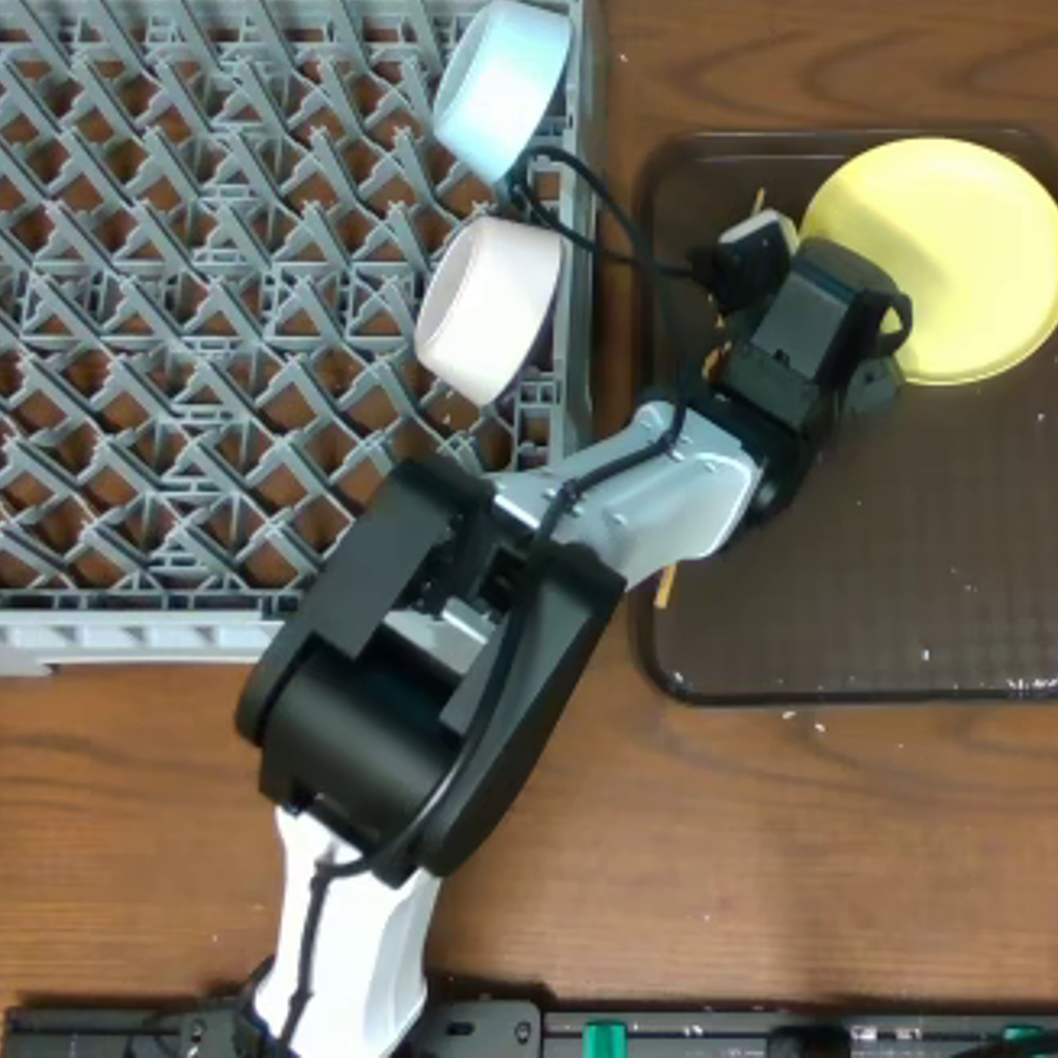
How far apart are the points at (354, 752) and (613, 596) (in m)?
0.103
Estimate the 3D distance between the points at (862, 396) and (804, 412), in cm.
13.0
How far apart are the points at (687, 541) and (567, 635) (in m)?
0.163
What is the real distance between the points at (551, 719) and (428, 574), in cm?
7.3
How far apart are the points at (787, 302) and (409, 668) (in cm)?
29.4
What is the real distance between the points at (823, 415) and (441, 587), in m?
0.302
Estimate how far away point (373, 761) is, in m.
0.502
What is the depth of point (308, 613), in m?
0.513
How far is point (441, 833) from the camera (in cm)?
49.5
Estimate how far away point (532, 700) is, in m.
0.496
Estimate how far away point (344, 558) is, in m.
0.514
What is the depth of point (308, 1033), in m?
0.646
